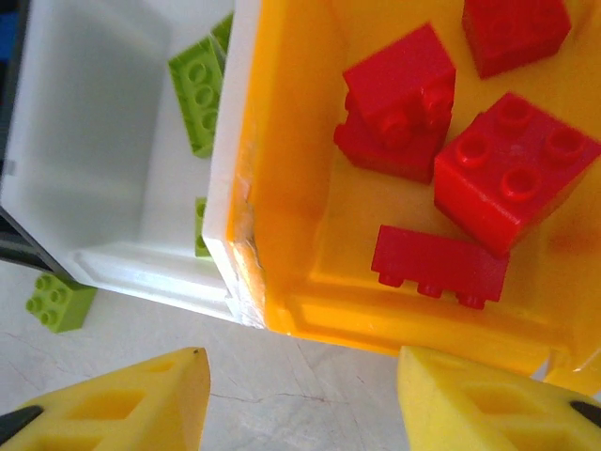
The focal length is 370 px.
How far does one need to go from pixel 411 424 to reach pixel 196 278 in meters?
0.112

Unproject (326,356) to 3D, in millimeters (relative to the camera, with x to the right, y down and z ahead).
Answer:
(16, 67, 189)

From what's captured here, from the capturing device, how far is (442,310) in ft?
0.454

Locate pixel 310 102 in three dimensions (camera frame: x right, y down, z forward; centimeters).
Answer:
(0.6, -5.0, 15.0)

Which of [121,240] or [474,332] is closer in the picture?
[474,332]

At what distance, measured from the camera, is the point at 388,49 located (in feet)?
0.398

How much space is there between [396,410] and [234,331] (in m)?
0.094

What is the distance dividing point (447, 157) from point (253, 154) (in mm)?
61

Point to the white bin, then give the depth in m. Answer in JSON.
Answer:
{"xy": [94, 141], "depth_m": 0.196}

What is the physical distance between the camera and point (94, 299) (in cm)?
24.8

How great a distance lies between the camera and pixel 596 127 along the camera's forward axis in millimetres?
129

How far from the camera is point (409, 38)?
0.391 feet

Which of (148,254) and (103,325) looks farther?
(103,325)

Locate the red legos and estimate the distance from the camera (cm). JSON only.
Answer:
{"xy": [512, 178], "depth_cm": 10.1}

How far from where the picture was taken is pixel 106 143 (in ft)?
0.669

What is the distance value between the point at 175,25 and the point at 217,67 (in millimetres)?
57

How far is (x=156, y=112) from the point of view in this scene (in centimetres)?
23.5

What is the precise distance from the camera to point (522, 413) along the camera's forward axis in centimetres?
6.2

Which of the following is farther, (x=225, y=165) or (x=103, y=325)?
(x=103, y=325)

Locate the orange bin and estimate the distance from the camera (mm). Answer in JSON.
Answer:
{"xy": [310, 188], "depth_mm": 163}
